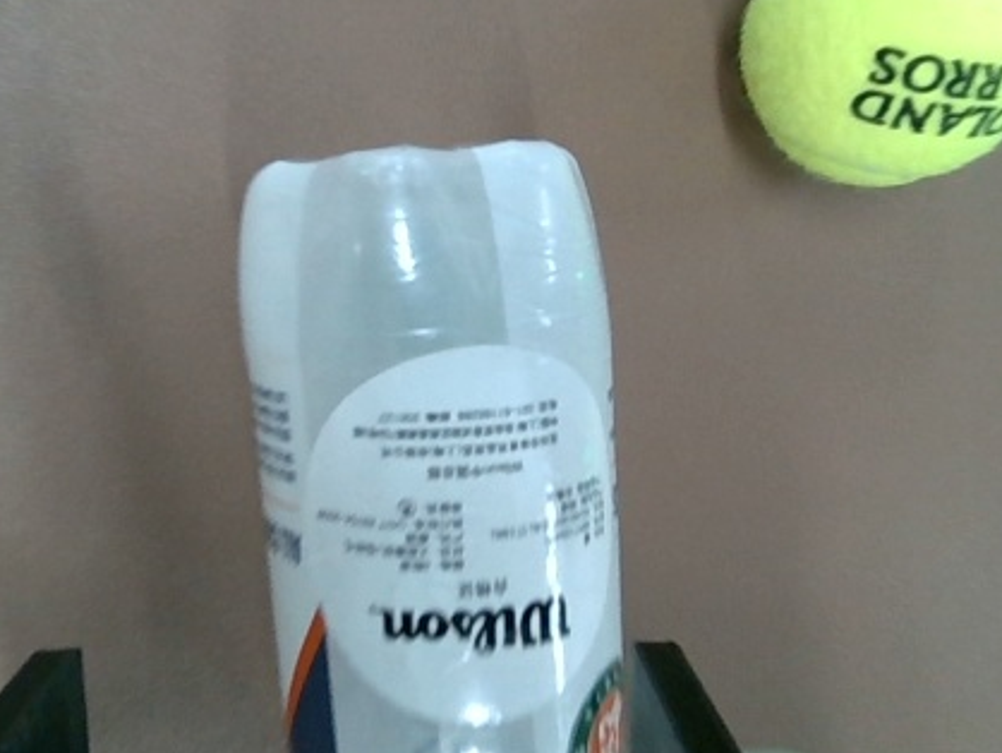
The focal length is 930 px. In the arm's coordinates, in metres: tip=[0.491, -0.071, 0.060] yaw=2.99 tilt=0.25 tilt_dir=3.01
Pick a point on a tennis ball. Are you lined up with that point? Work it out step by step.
Tennis ball: at (902, 32)
Going straight down, the gripper lands at: (352, 644)
Error right in the image ≈ 0.121 m
Error up in the image ≈ 0.116 m
Image right, in the arm's axes = (cos(yaw), sin(yaw)) = (cos(2.99), sin(2.99)) = (-0.989, 0.151)
Image up, in the arm's axes = (-sin(yaw), cos(yaw)) = (-0.151, -0.989)
Move = error right × image right + error up × image up = 0.121 × (-0.989, 0.151) + 0.116 × (-0.151, -0.989) = (-0.137, -0.096) m
New position = tip + move = (0.491, -0.071) + (-0.137, -0.096) = (0.354, -0.167) m
Length of the move = √((-0.137)² + (-0.096)²) = 0.167 m
Lined up (within 0.02 m)? 0.167 ≥ 0.02, so no
